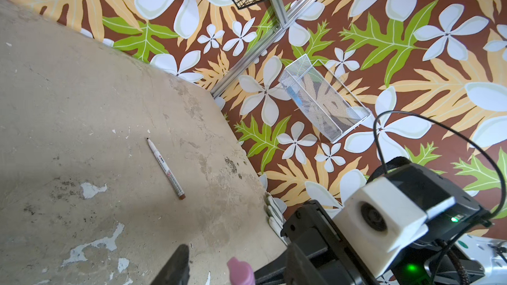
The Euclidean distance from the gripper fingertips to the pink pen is 16 mm.
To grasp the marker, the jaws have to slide left.
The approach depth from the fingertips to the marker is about 241 mm.
